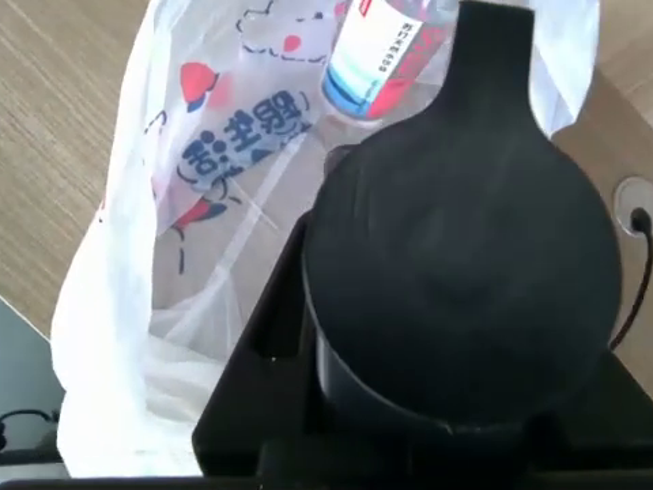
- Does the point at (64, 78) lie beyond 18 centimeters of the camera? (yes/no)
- Yes.
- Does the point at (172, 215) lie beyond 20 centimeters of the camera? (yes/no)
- Yes.
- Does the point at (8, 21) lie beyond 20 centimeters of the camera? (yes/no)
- Yes.
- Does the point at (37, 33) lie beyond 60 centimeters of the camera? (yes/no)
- No.
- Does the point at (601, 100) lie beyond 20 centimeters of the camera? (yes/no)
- Yes.
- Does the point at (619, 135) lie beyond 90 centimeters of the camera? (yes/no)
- No.
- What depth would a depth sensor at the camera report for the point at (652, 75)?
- About 34.3 centimeters.
